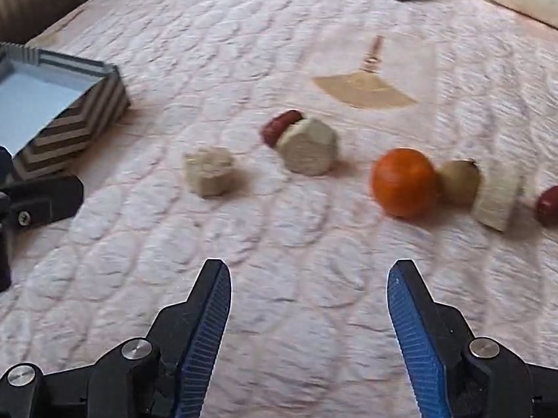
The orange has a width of 0.033 metres.
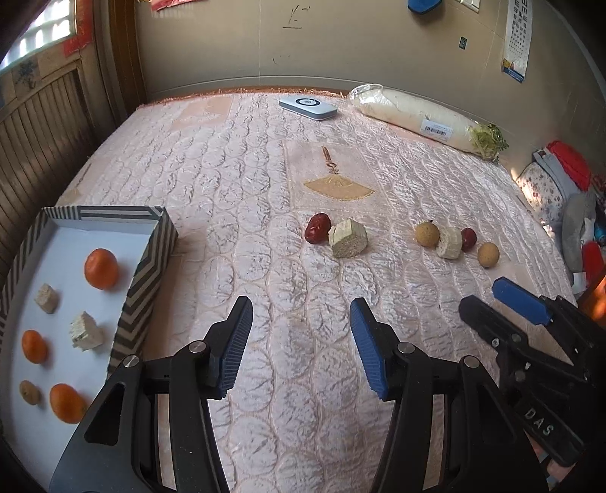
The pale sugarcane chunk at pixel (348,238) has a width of 0.030 metres.
